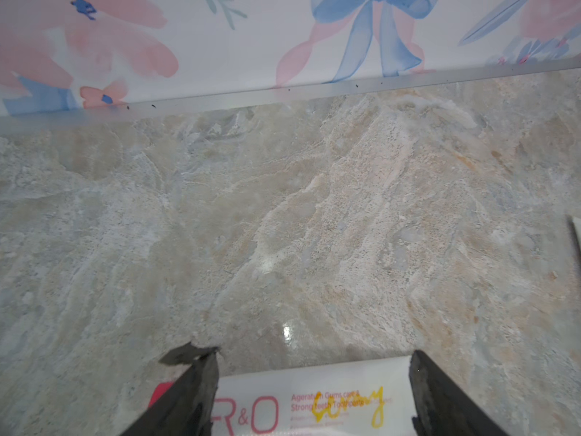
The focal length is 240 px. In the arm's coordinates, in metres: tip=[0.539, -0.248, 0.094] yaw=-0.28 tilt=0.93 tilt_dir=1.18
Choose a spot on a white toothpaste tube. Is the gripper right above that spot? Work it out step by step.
White toothpaste tube: at (311, 401)
Where the gripper would land: (300, 351)
Gap right in the image ≈ 0.006 m
Gap up in the image ≈ -0.024 m
Image right, in the arm's axes = (cos(yaw), sin(yaw)) = (cos(-0.28), sin(-0.28)) = (0.961, -0.276)
Image up, in the arm's axes = (-sin(yaw), cos(yaw)) = (0.276, 0.961)
Move = gap right * image right + gap up * image up = 0.006 * (0.961, -0.276) + (-0.024) * (0.276, 0.961) = (-0.001, -0.025) m
Target = tip + move = (0.539, -0.248) + (-0.001, -0.025) = (0.538, -0.273) m
Length of the move = sqrt((-0.001)^2 + (-0.025)^2) = 0.025 m
Lined up (within 0.02 m)? 0.025 >= 0.02, so no
